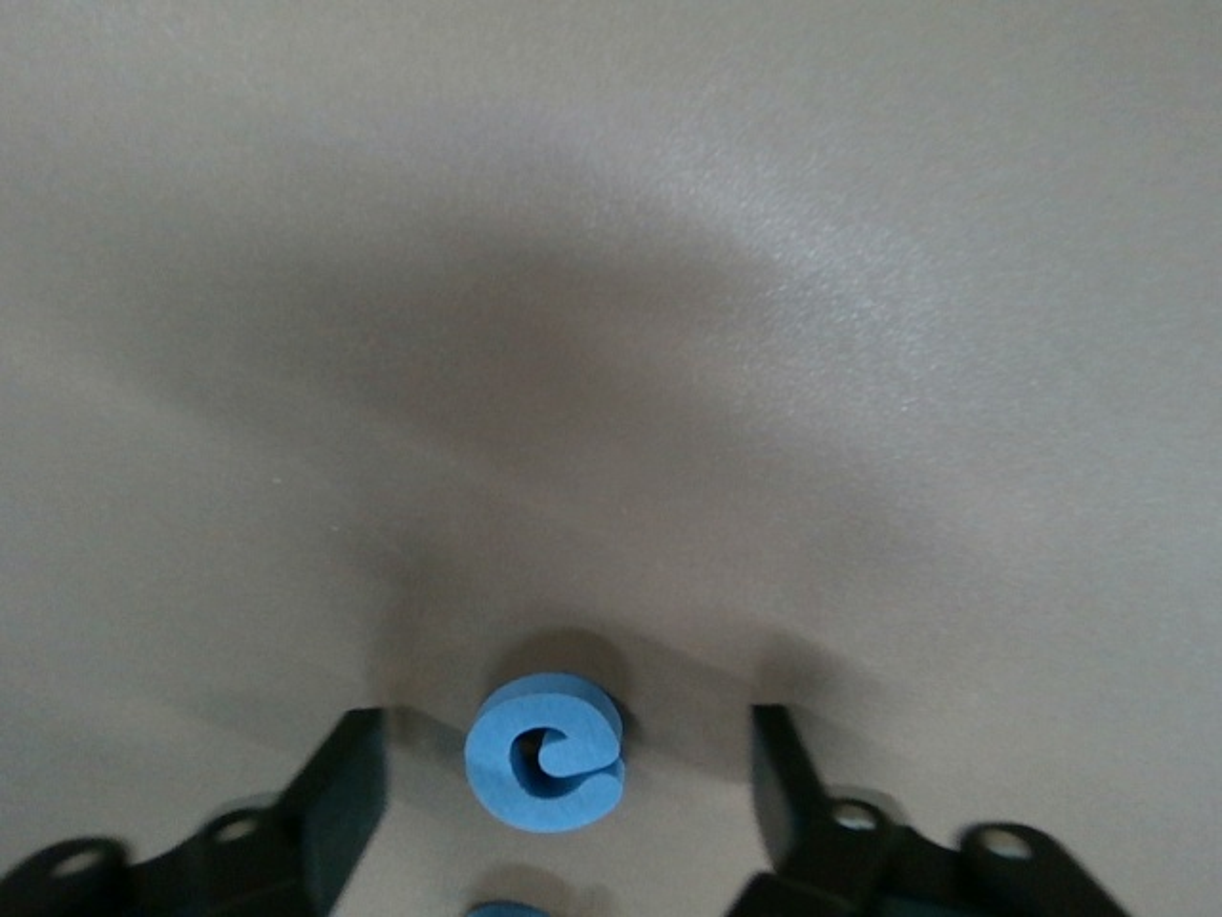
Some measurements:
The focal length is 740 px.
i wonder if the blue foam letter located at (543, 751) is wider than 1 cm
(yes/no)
Yes
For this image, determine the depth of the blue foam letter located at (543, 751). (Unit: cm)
Roughly 14.3 cm
